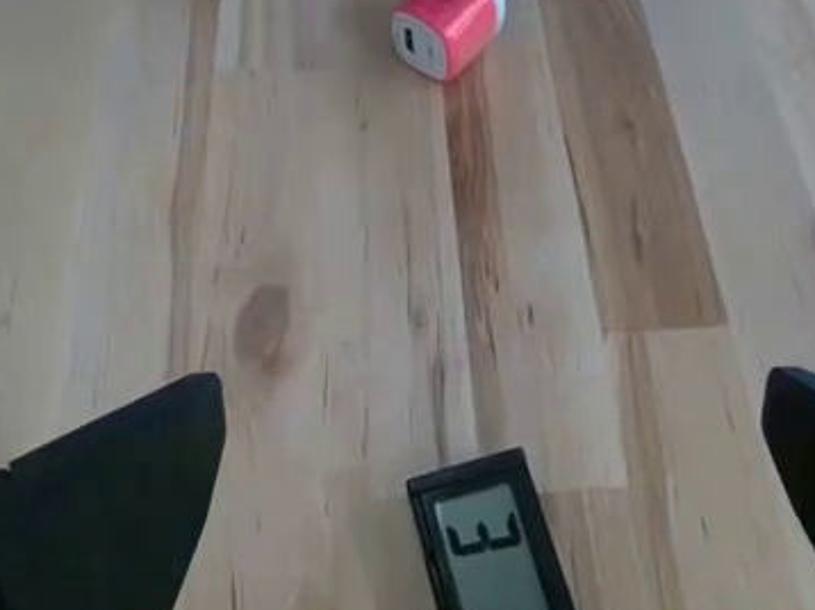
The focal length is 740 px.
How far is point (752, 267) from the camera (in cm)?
25.7
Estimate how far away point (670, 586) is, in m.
0.209
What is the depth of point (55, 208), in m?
0.257
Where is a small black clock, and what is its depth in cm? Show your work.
Pixel: (499, 586)
Opposite edges: (434, 600), (556, 562)
Apparent size = sqrt((556 - 434)^2 + (600 - 562)^2) = 128 px
Real size: about 3.4 cm
Distance = focal length * real size / apparent size = 740 * 3.4 / 128 = 19.7 cm
